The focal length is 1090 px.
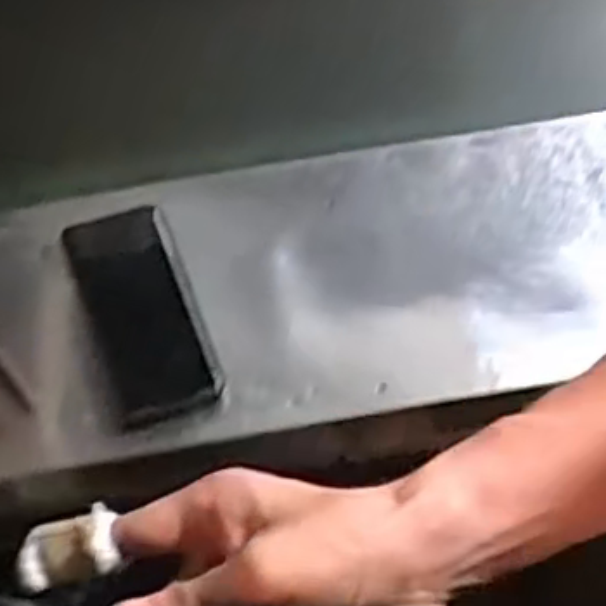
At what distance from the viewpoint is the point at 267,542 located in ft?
1.39

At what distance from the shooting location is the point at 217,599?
1.396 feet

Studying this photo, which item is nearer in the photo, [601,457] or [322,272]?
[601,457]

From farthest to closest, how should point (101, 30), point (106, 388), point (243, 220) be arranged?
point (101, 30)
point (243, 220)
point (106, 388)

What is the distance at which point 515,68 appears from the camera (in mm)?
1246

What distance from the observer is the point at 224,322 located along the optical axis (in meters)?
0.79

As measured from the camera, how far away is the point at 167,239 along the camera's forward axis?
83.4 centimetres

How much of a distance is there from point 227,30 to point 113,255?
1.670 ft

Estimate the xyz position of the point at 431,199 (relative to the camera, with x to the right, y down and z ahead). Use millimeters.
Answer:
(101, -80, 863)

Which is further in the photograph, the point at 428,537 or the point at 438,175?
the point at 438,175

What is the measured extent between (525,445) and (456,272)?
0.37 m

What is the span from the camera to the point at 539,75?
1.25 metres

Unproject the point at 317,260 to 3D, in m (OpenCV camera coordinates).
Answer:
(0.011, -0.031, 0.826)

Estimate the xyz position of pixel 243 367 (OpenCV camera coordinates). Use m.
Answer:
(-0.043, 0.047, 0.782)

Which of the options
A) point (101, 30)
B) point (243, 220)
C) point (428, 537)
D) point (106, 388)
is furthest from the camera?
point (101, 30)

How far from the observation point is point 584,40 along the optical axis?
3.999 ft

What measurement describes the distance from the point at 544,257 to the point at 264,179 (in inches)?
8.96

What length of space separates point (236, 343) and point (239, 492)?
33.0 cm

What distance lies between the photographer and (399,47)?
123.5 cm

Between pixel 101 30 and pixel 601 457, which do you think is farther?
pixel 101 30

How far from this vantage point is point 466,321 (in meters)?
0.79

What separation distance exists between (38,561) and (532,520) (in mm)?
214

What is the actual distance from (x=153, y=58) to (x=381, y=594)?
3.229 ft
